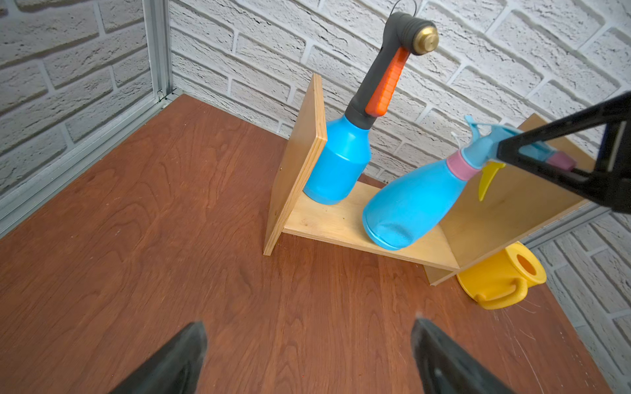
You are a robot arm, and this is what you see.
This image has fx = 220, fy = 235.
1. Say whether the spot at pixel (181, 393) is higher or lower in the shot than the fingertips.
The spot at pixel (181, 393) is lower in the shot.
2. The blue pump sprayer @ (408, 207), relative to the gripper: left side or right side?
My answer: right.
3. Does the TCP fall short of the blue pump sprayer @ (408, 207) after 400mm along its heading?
Nope
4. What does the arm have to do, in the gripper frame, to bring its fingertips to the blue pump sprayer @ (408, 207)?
Go 120mm to the right, 39mm down and 178mm forward.
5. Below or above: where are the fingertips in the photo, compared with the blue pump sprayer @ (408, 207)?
The fingertips appear below the blue pump sprayer @ (408, 207) in the photo.
